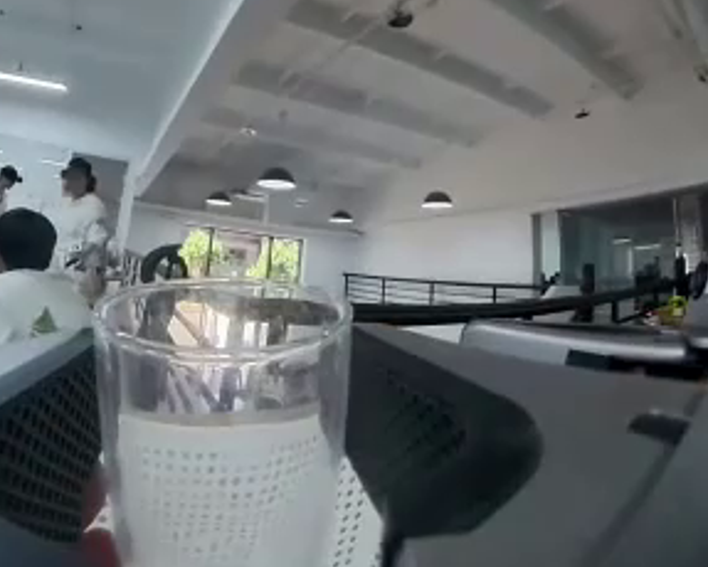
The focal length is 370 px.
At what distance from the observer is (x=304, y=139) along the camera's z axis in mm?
6163

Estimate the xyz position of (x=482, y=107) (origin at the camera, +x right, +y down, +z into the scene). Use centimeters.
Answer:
(218.4, -260.5, 567.6)

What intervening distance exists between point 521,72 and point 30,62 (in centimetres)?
709.2

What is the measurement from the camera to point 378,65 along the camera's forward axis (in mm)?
4291

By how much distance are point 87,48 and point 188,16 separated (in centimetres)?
169.9

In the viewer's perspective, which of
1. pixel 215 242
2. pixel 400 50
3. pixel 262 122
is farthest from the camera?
pixel 215 242

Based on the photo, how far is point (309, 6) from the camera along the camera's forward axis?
3.084 m

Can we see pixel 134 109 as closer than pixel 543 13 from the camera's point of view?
No

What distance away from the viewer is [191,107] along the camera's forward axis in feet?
7.148

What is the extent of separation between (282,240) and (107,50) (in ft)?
16.784

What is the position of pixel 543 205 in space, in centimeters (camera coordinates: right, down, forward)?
(308.4, -105.7, 609.7)

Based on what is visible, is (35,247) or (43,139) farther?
(43,139)

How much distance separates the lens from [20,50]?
2.893m

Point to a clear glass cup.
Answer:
[223, 491]

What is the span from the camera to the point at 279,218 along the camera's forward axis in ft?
24.832

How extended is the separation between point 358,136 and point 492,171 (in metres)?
2.453

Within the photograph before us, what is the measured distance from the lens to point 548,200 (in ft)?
19.823

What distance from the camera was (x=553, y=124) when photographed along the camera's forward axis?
5.866 m
